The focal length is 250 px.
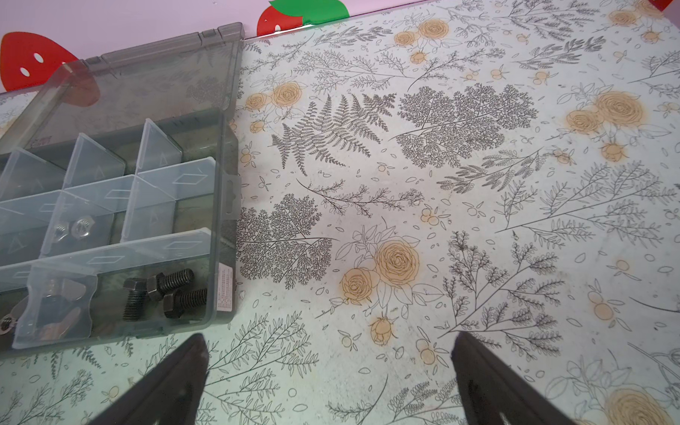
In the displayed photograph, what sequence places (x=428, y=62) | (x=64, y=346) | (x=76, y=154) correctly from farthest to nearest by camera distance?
(x=428, y=62), (x=76, y=154), (x=64, y=346)

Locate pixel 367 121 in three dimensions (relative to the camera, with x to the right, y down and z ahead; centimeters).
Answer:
(3.2, -10.0, 29.4)

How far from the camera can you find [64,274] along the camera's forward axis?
8.90 inches

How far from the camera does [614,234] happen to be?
0.738 feet

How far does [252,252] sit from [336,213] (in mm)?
91

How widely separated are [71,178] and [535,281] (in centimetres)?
42.9

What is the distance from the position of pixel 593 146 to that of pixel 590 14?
0.196 meters

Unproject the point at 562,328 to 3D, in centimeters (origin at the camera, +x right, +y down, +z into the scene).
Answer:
(17.0, 8.3, 20.4)

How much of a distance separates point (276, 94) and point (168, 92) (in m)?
0.159

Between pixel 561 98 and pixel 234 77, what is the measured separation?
38.3 centimetres

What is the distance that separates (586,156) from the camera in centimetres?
25.3

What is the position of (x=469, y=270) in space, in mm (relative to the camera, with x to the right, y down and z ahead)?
(111, 47, 225)

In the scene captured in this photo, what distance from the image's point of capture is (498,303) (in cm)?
21.4

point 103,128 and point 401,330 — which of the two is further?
point 103,128

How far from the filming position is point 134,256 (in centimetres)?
22.3

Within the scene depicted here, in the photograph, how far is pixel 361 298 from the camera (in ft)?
0.736

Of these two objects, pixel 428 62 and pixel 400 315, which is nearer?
pixel 400 315

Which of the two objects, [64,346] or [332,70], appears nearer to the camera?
[64,346]

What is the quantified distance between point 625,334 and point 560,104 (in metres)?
0.210

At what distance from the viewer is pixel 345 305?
0.733 feet

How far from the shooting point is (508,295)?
215 mm

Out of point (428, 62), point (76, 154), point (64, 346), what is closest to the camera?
point (64, 346)

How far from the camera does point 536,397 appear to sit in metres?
0.068
